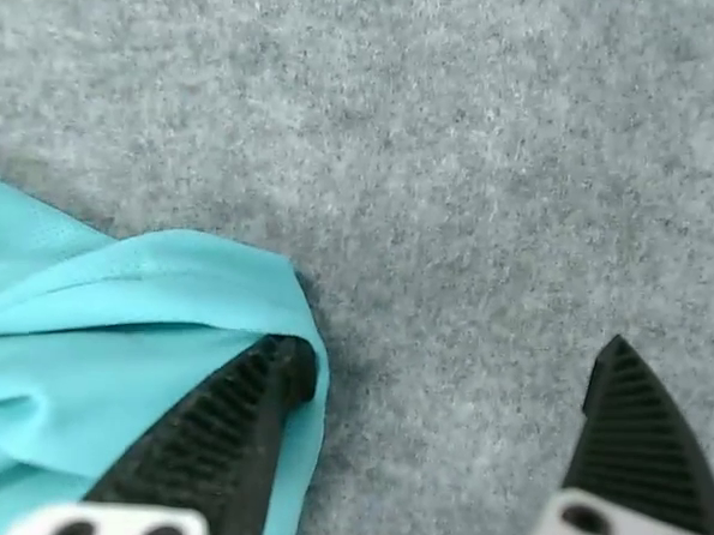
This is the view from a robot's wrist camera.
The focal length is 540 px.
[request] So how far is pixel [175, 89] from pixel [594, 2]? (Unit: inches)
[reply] 5.1
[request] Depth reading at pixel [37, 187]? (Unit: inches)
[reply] 6.0
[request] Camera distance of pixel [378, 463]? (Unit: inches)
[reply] 6.5
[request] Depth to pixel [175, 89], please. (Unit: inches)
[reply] 6.1
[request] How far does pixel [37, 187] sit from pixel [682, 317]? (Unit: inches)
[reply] 7.8
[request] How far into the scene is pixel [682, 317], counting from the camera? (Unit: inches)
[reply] 7.0
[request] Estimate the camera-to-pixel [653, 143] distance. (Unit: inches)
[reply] 6.9
